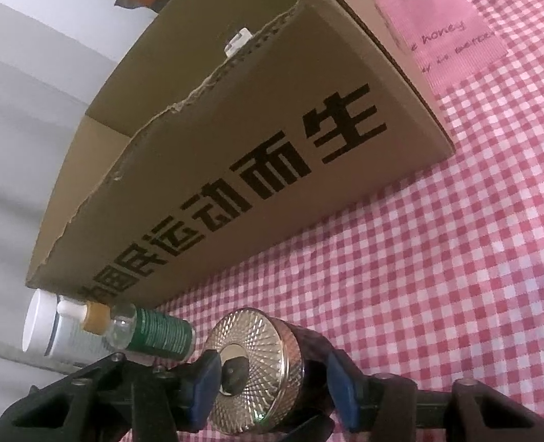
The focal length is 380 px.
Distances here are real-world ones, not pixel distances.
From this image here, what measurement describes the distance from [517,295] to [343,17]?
0.12 metres

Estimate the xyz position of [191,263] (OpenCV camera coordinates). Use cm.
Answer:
(-5.3, 2.7, 24.9)

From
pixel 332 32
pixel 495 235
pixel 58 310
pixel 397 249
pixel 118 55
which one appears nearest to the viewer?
pixel 332 32

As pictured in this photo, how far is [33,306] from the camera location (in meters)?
0.25

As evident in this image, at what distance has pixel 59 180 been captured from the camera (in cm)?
33.3

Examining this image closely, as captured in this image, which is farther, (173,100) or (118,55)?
(118,55)

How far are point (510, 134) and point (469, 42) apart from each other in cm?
7.3

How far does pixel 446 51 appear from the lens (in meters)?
0.20

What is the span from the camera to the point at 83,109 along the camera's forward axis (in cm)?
138.2

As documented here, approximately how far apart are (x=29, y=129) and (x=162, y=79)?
44.08 inches

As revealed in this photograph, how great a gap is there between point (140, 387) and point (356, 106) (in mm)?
123

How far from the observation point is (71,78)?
129.9 cm

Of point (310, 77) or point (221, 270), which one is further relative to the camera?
point (221, 270)

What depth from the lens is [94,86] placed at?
1.36 meters

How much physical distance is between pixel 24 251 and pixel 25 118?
1.623 feet

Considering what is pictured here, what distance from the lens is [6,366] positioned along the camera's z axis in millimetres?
869

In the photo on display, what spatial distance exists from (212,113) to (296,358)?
0.10 metres

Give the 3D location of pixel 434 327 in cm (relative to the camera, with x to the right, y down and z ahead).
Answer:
(6.8, 4.3, 14.6)

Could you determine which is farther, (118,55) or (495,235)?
(118,55)

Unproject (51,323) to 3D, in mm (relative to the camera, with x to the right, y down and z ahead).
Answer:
(-159, 70, 237)

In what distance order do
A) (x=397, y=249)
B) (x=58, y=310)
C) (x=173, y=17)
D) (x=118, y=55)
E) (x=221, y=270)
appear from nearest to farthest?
(x=397, y=249) → (x=58, y=310) → (x=221, y=270) → (x=173, y=17) → (x=118, y=55)

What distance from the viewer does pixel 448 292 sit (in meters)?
0.15

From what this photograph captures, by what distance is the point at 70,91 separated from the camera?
4.291 ft
